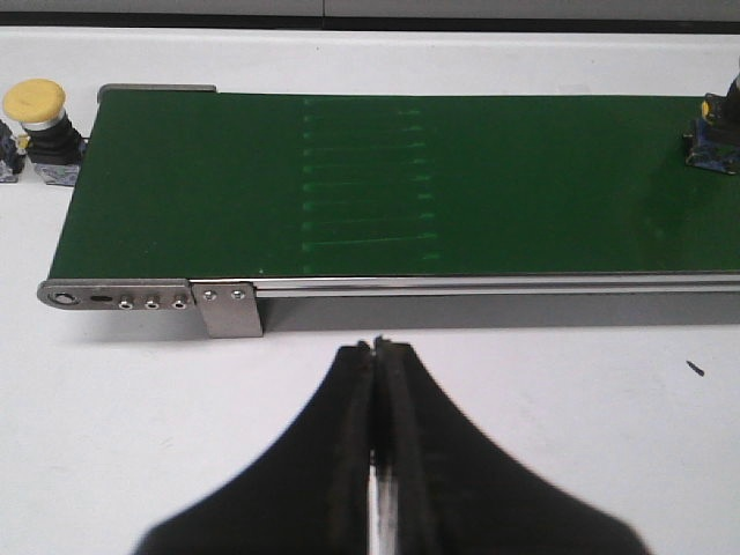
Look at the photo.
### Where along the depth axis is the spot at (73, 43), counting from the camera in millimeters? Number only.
514

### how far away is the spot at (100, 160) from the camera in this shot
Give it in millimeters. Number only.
357

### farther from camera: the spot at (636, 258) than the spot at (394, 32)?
Nope

